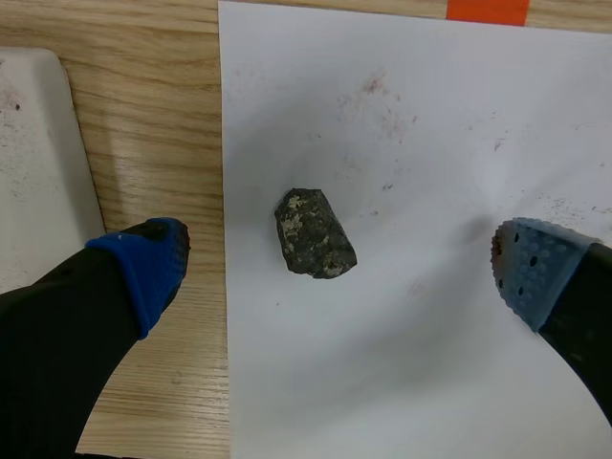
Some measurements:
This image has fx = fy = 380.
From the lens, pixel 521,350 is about 0.145 m away.
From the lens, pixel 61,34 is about 0.100 m away.
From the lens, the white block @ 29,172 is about 0.105 m away.
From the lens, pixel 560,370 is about 0.149 m away.
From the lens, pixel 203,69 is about 0.103 m away.
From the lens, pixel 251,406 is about 0.168 m away.
